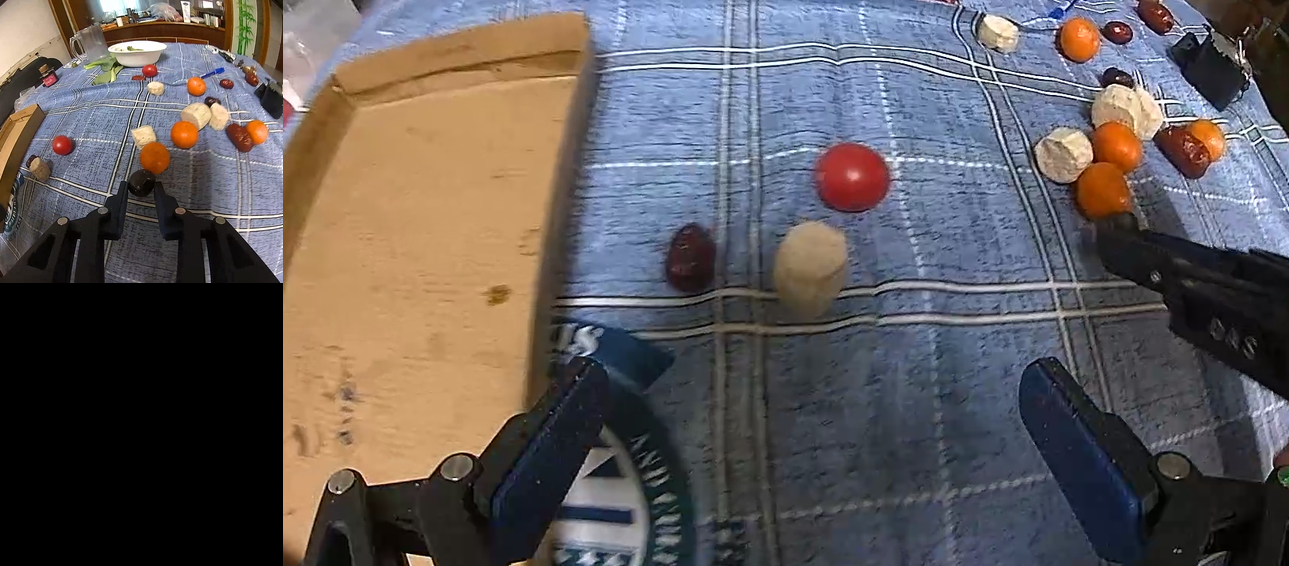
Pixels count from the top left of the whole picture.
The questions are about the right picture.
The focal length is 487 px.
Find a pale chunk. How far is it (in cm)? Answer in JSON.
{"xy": [812, 270], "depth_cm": 16.8}
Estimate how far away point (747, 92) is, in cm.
25.2
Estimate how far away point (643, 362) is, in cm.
16.7
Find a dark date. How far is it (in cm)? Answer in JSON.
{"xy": [689, 257], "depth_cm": 18.2}
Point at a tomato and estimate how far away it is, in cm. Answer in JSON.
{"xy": [853, 176], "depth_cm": 20.3}
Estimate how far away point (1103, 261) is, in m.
0.20
